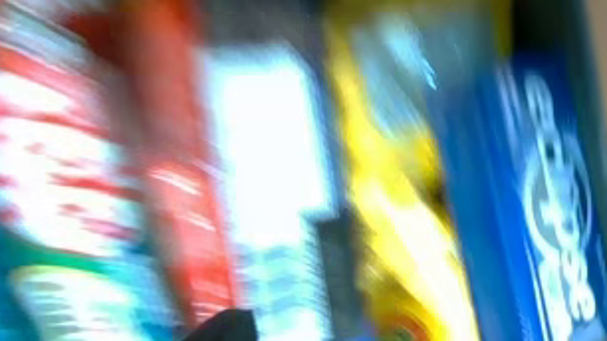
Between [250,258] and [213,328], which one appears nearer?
[213,328]

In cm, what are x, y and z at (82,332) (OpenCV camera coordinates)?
(-4.9, 3.7, 16.4)

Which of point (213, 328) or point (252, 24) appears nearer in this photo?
point (213, 328)

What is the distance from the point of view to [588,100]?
6.03 inches

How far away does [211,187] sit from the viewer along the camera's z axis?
16.8cm

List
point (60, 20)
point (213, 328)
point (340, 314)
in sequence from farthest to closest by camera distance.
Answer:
point (340, 314) → point (60, 20) → point (213, 328)

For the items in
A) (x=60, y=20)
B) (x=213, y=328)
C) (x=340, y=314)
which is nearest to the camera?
(x=213, y=328)

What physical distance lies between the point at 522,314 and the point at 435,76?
2.59 inches

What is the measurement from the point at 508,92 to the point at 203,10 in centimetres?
7.8

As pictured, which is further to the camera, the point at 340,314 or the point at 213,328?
the point at 340,314

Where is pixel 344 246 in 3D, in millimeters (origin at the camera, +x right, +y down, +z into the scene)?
(12, 20, 176)

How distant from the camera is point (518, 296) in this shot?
151 millimetres

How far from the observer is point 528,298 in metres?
0.15

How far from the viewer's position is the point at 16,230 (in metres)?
0.16

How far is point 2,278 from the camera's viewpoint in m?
0.16

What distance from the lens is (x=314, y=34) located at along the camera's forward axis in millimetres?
172

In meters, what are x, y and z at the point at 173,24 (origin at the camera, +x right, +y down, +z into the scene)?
(-0.031, -0.036, 0.166)

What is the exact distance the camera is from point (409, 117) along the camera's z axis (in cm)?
17.2

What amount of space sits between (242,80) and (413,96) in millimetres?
45

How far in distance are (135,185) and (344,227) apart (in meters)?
0.05

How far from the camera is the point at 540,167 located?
0.495 feet

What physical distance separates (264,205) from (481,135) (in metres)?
0.06
